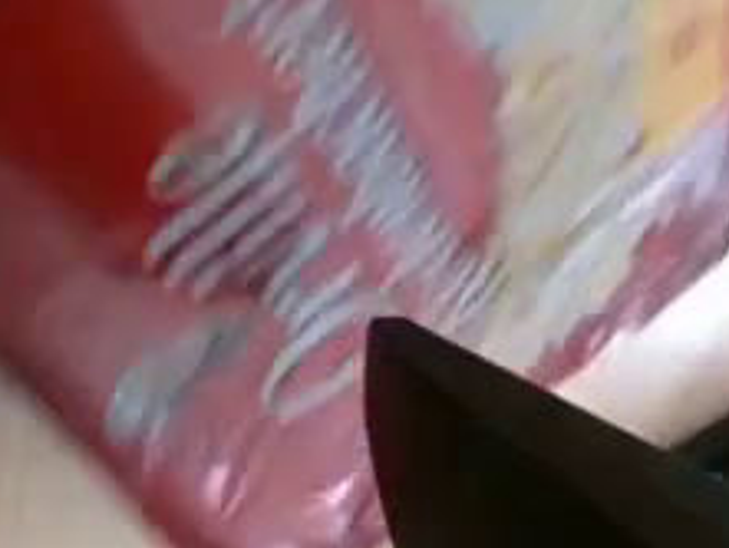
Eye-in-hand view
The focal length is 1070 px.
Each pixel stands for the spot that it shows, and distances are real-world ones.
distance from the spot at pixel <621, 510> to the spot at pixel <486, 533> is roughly 1.6 centimeters
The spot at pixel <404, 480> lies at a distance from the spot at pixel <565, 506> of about 2.6 centimeters.
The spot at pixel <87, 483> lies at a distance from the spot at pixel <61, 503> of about 0.4 centimeters.
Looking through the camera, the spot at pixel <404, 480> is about 10.2 centimeters away.
